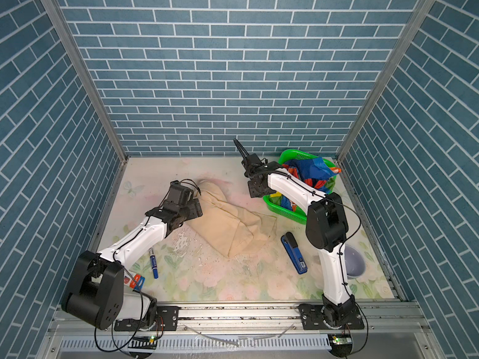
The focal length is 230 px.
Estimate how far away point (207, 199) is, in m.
0.955
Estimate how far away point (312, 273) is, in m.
0.853
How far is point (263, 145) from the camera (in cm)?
123.7
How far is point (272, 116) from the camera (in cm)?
107.9
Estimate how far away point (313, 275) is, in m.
0.848
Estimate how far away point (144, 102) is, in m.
1.027
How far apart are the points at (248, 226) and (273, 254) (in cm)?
14.7
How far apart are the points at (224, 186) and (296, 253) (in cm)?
44.3
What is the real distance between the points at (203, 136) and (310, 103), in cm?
53.5
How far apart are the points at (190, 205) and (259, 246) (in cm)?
32.8
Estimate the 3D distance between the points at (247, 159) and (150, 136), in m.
0.612
